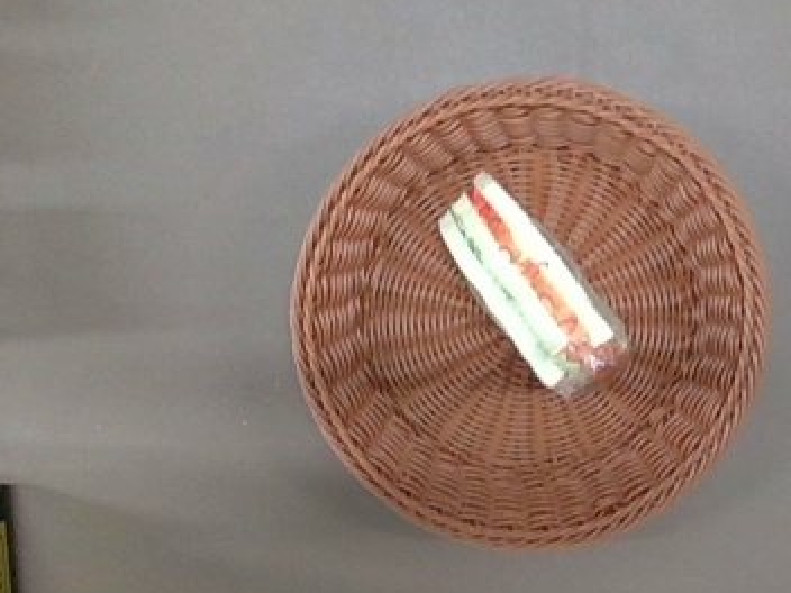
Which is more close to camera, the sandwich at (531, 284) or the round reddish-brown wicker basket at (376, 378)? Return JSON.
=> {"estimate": "sandwich"}
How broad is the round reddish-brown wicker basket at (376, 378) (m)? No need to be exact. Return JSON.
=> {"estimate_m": 0.29}
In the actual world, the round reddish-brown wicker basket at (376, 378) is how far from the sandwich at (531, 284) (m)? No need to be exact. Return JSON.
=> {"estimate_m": 0.15}
